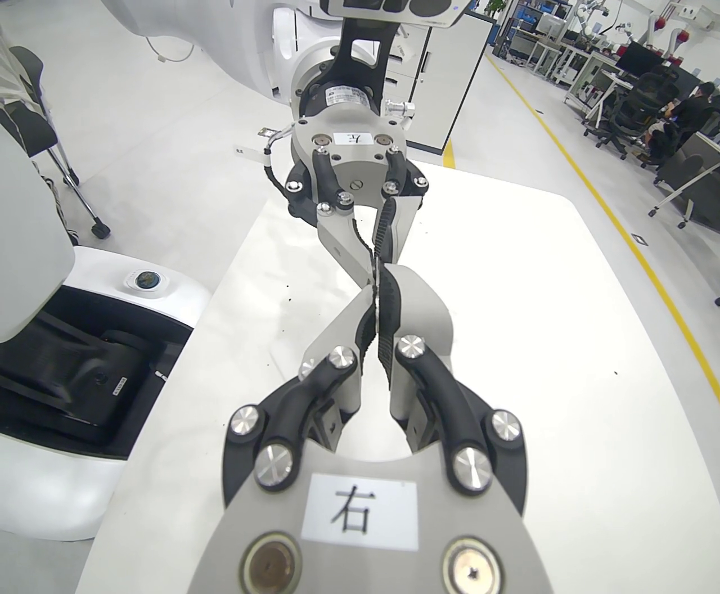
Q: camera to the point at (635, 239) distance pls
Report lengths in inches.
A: 82.9 in
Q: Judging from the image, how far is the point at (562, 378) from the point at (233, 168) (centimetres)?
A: 212.6 cm
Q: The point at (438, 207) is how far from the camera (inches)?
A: 18.9 in
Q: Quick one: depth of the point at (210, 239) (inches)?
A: 56.4 in
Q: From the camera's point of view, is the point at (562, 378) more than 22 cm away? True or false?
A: true
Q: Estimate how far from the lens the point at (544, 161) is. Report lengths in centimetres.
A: 277.5 cm
